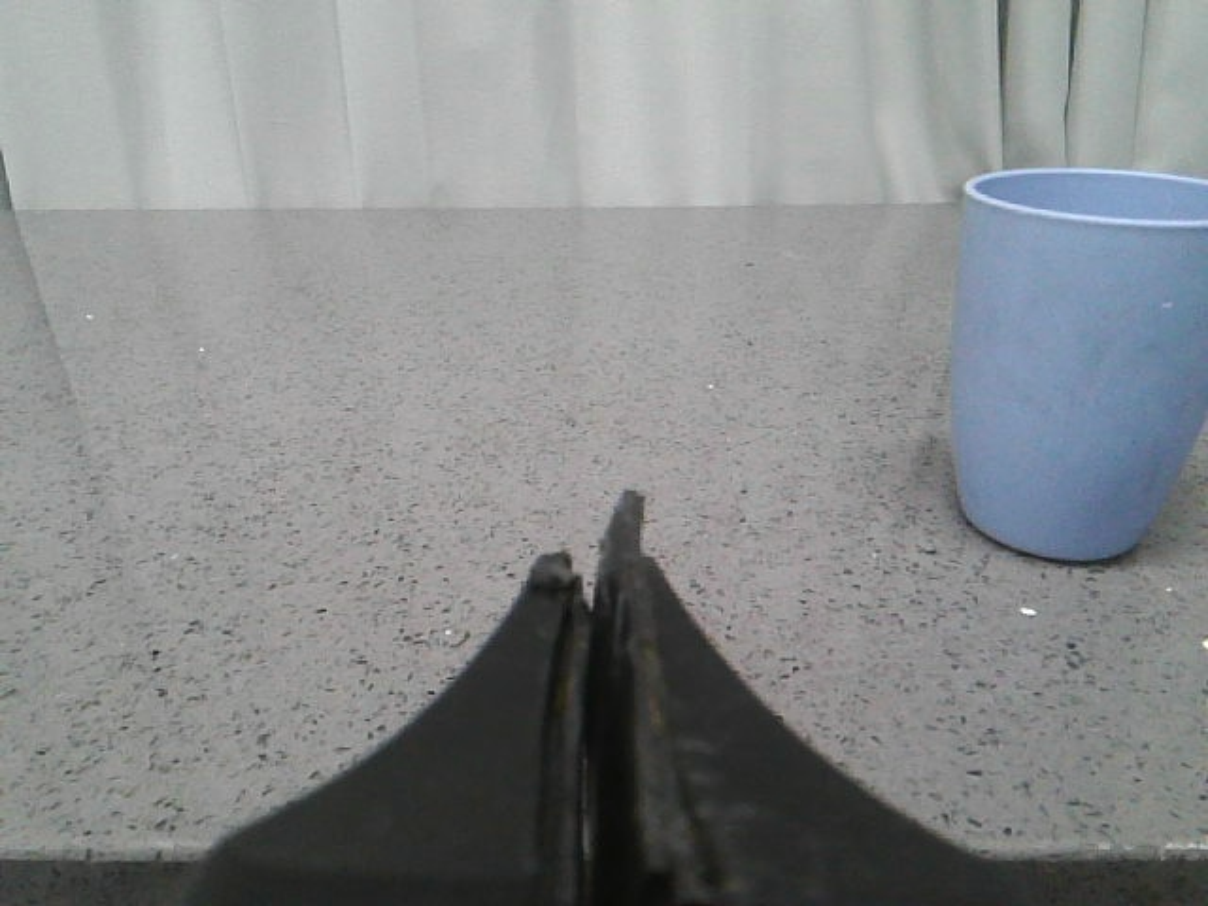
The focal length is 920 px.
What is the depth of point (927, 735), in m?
0.21
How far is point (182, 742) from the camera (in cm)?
21.7
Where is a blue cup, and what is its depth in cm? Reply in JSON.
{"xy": [1078, 357], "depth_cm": 24.6}
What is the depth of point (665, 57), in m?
0.72
